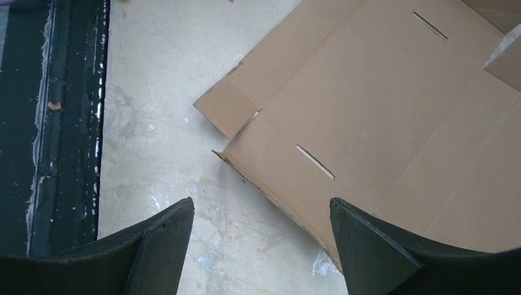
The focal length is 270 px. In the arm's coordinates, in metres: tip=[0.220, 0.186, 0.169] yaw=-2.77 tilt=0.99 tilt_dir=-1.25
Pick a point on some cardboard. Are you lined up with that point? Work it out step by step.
Cardboard: at (384, 127)
Going straight down, the gripper lands at: (252, 198)
Error right in the image ≈ 0.164 m
Error up in the image ≈ 0.087 m
Image right, in the arm's axes = (cos(yaw), sin(yaw)) = (cos(-2.77), sin(-2.77)) = (-0.932, -0.363)
Image up, in the arm's axes = (-sin(yaw), cos(yaw)) = (0.363, -0.932)
Move = error right × image right + error up × image up = 0.164 × (-0.932, -0.363) + 0.087 × (0.363, -0.932) = (-0.121, -0.141) m
Goal = tip + move = (0.220, 0.186) + (-0.121, -0.141) = (0.099, 0.045) m
Length of the move = √((-0.121)² + (-0.141)²) = 0.186 m
Lined up (within 0.02 m)? 0.186 ≥ 0.02, so no
